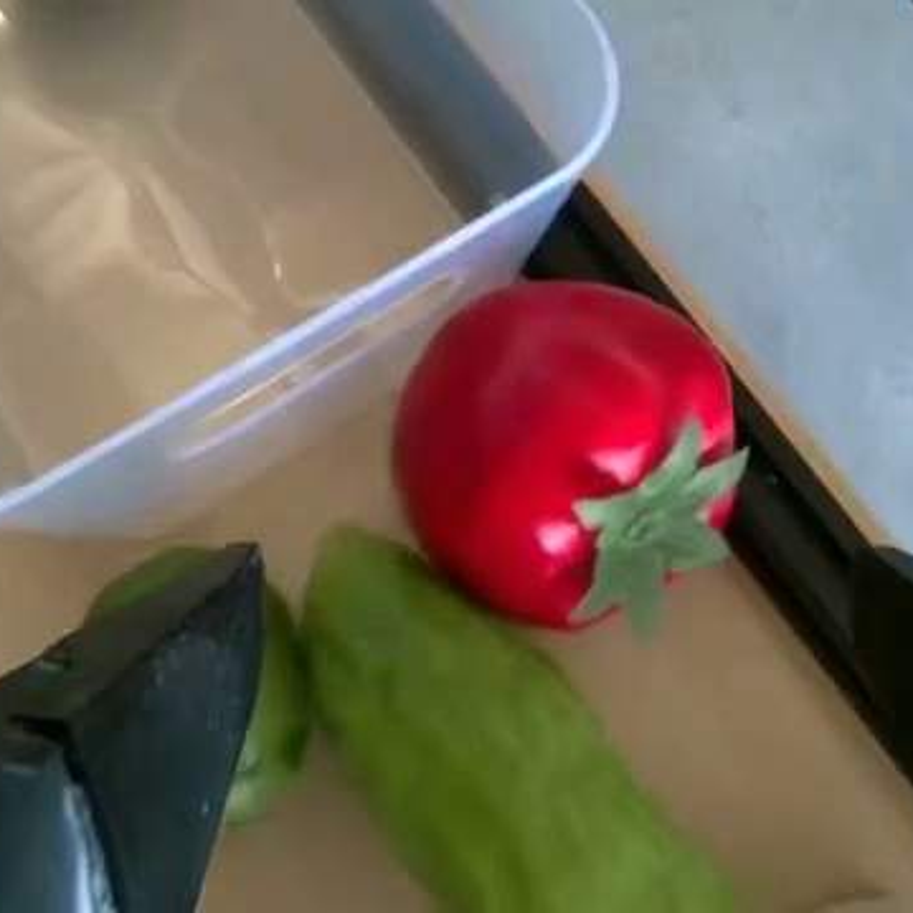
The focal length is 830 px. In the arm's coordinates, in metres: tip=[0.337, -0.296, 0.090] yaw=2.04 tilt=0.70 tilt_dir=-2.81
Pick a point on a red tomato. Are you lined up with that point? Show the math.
Red tomato: at (566, 460)
Where the gripper would land if it went straight down: (514, 639)
Gap right in the image ~ 0.006 m
Gap up in the image ~ 0.027 m
Image right, in the arm's axes = (cos(yaw), sin(yaw)) = (cos(2.04), sin(2.04)) = (-0.452, 0.892)
Image up, in the arm's axes = (-sin(yaw), cos(yaw)) = (-0.892, -0.452)
Move = gap right * image right + gap up * image up = 0.006 * (-0.452, 0.892) + 0.027 * (-0.892, -0.452) = (-0.027, -0.007) m
New position = tip + move = (0.337, -0.296) + (-0.027, -0.007) = (0.310, -0.303) m
Distance to move = sqrt((-0.027)**2 + (-0.007)**2) = 0.028 m
Lined up (within 0.02 m)? 0.028 >= 0.02, so no
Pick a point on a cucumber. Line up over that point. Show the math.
Cucumber: at (521, 820)
Where the gripper would land if it went straight down: (514, 639)
Gap right in the image ~ 0.001 m
Gap up in the image ~ -0.032 m
Image right, in the arm's axes = (cos(yaw), sin(yaw)) = (cos(2.04), sin(2.04)) = (-0.452, 0.892)
Image up, in the arm's axes = (-sin(yaw), cos(yaw)) = (-0.892, -0.452)
Move = gap right * image right + gap up * image up = 0.001 * (-0.452, 0.892) + (-0.032) * (-0.892, -0.452) = (0.028, 0.015) m
New position = tip + move = (0.337, -0.296) + (0.028, 0.015) = (0.365, -0.281) m
Distance to move = sqrt(0.028**2 + 0.015**2) = 0.032 m
Lined up before moving (within 0.02 m)? 0.032 >= 0.02, so no
